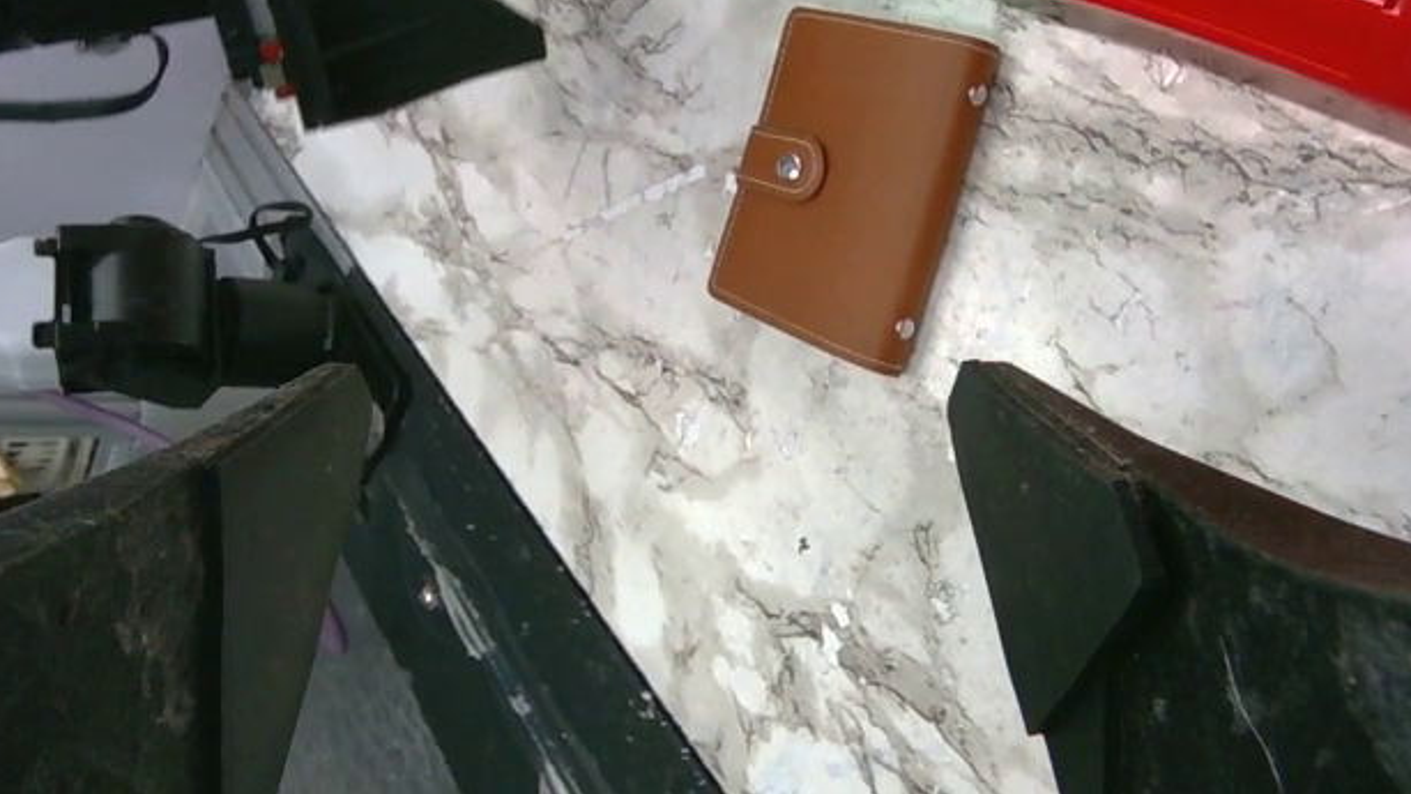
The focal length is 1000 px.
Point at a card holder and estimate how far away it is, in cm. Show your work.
Pixel: (880, 86)
Edges: (801, 338), (898, 23)
Size in pixels = sqrt((898 - 801)**2 + (338 - 23)**2) = 330 px
Actual size ~ 10.3 cm
Depth = focal length * actual size / size in pixels = 1000 * 10.3 / 330 = 31.2 cm
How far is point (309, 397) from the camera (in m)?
0.125
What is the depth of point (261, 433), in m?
0.111
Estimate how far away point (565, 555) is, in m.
0.422
